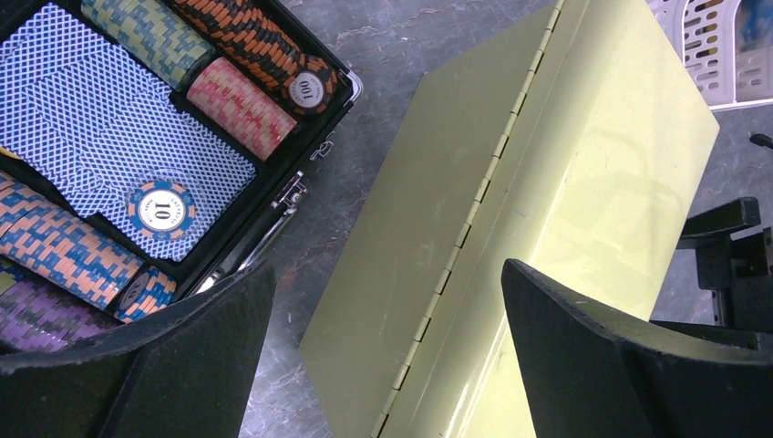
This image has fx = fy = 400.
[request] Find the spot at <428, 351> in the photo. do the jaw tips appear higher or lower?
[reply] higher
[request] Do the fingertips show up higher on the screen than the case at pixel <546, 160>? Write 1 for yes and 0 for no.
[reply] 0
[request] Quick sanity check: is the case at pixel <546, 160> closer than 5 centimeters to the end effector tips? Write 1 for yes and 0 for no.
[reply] 0
